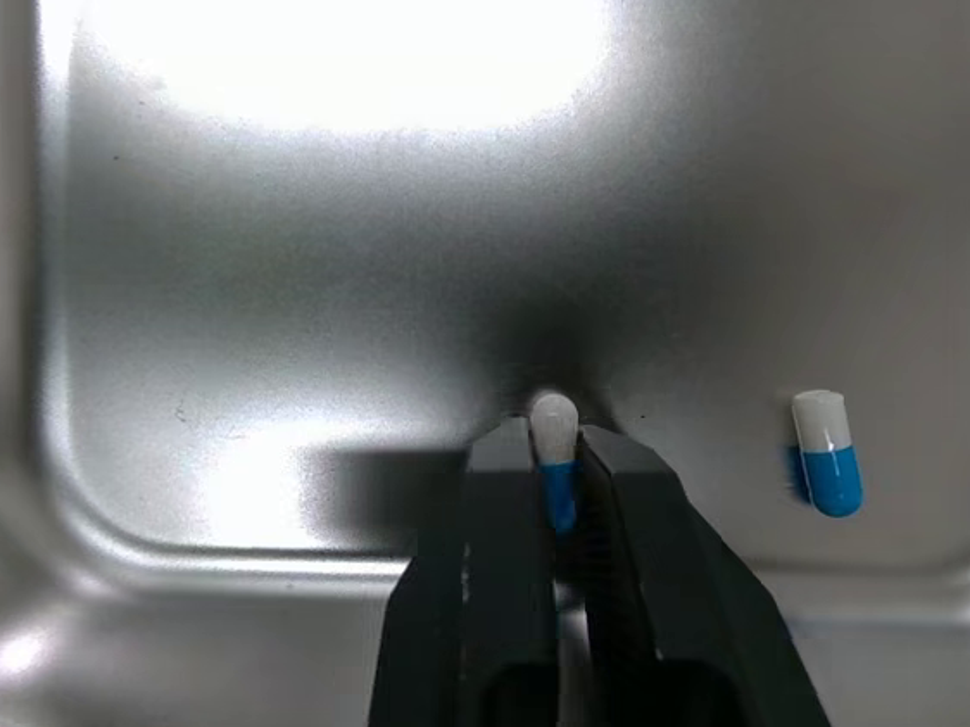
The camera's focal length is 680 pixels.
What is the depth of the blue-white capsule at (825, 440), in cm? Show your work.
Real size ≈ 1.9 cm
Opposite edges: (815, 391), (840, 515)
Size in the image = √((840 − 815)² + (515 − 391)²) = 126 px
Distance from the camera = focal length × real size ÷ size in the image = 680 × 1.9 ÷ 126 = 10.3 cm
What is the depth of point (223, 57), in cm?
9.7
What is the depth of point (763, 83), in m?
0.102
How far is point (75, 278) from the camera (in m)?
0.100
